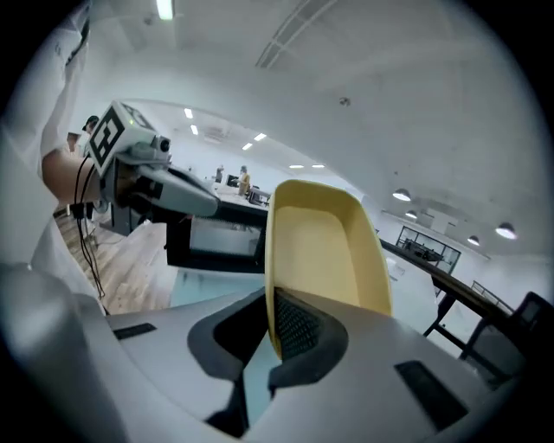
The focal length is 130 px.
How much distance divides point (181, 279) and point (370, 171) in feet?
16.670

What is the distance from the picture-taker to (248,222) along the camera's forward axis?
0.394 metres

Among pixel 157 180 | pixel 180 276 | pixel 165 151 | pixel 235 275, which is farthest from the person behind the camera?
pixel 235 275

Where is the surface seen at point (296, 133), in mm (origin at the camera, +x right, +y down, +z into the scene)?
(481, -2004, 2579)

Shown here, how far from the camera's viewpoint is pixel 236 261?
431 mm

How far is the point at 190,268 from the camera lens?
35.8 centimetres

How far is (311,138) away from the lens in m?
2.696

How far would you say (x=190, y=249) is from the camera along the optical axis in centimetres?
36.1

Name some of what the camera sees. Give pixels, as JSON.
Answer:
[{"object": "container", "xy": [325, 247]}]

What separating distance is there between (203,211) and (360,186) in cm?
520.6

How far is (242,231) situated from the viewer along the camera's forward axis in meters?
0.406

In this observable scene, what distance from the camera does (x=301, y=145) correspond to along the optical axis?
2.804 meters

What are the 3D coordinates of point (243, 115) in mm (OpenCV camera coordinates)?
(-607, -2083, 2077)

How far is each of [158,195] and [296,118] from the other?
317.8 centimetres

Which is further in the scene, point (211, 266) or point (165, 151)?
point (211, 266)

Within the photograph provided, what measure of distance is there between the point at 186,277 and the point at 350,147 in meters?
4.108

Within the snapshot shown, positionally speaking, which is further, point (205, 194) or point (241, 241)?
point (241, 241)

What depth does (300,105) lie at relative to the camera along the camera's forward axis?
2.153 meters
